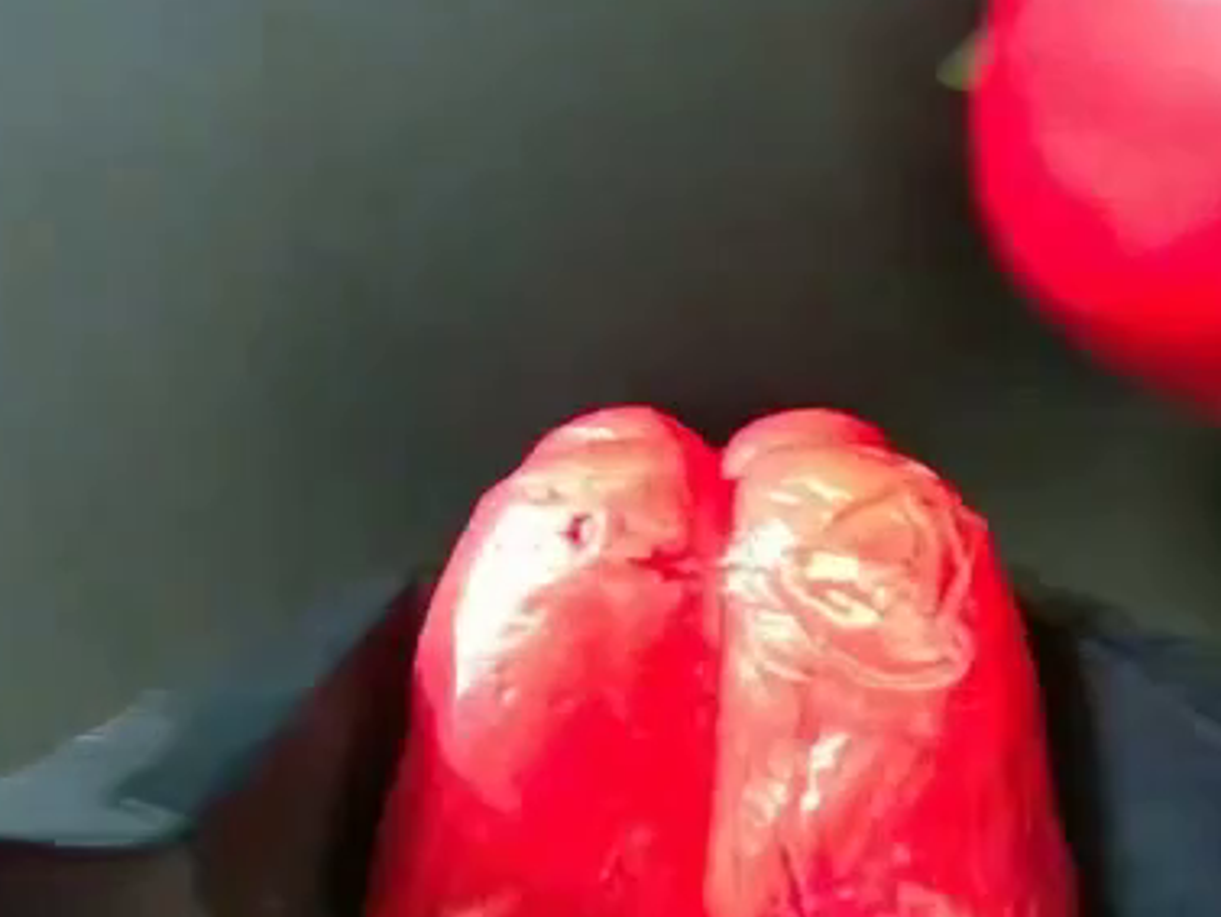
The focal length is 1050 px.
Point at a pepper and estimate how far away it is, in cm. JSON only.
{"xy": [723, 831], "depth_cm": 7.4}
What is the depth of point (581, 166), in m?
0.131
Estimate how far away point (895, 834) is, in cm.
7.2
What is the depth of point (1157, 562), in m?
0.143
